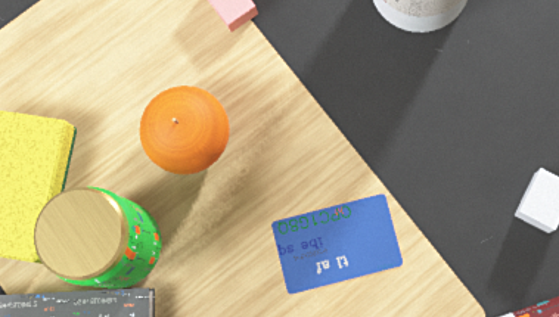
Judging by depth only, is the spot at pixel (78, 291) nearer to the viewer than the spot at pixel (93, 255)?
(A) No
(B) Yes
A
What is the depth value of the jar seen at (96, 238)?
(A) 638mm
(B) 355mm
A
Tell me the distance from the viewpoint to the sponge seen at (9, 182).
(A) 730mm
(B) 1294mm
A
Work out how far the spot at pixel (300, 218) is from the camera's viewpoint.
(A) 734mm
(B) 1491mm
A
